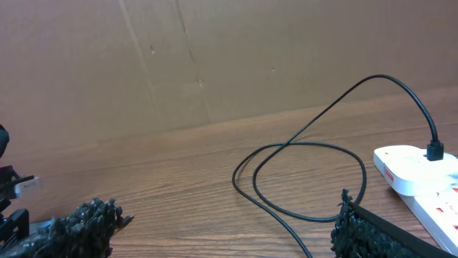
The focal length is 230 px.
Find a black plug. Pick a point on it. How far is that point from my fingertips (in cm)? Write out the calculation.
Where the fingertips would meet: at (226, 213), depth ≈ 9.5 cm
Black plug: at (434, 149), depth ≈ 25.5 cm
Forward = object depth − fingertip depth = 25.5 − 9.5 = 16.0 cm
Right of the fingertips ≈ 23.0 cm
Down from the fingertips ≈ -1.1 cm
Total distance = √(forward² + right² + down²) = √(16.0² + 23.0² + (-1.1)²) = 28.0 cm
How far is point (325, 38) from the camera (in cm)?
53.2
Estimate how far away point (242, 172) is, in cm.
42.3
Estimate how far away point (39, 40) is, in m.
0.62
